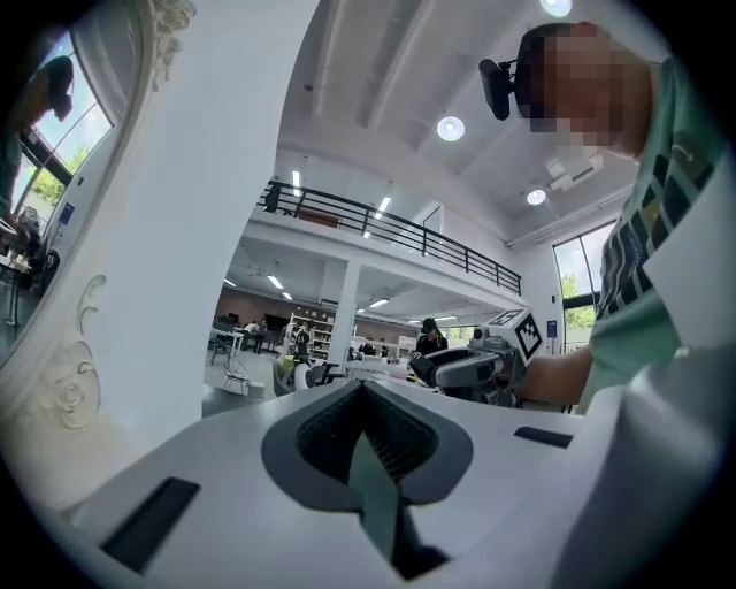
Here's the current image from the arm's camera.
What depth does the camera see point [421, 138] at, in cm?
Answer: About 339.4 centimeters.
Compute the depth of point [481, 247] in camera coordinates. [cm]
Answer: About 431.0 centimeters.
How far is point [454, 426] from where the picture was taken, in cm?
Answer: About 4.7 centimeters.
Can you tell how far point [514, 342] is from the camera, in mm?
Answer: About 194 millimeters.
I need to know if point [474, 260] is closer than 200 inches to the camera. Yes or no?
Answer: Yes.
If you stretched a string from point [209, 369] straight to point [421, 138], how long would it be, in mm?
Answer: About 7093 millimeters.
